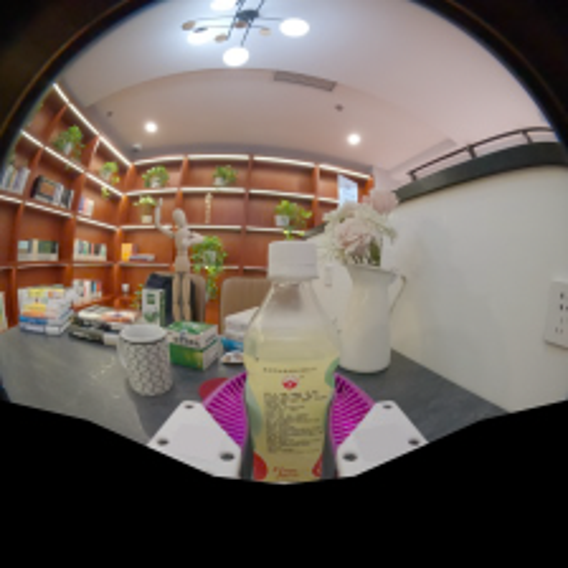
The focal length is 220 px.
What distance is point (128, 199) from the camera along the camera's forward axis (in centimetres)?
209.9

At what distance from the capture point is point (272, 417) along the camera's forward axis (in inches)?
3.93

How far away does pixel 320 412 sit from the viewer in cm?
10.0

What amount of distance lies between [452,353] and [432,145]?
259.4cm

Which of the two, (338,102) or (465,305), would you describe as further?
(338,102)

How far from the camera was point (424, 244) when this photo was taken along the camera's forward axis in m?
0.43

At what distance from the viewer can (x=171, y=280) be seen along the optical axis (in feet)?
3.57

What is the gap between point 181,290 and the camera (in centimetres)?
48.4

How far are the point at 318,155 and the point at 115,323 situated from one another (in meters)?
2.71

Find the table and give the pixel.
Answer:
[64,376]

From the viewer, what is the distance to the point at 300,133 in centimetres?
198.7

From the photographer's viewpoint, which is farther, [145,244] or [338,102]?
[145,244]

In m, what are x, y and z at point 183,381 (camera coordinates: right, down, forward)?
(-0.176, 0.172, 0.328)

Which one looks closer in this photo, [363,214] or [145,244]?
[363,214]

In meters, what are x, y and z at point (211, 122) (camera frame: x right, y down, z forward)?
(-0.763, -1.655, 1.747)

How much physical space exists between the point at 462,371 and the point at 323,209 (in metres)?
2.53

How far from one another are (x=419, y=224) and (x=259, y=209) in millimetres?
2232

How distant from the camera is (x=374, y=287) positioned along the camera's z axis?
0.40 meters
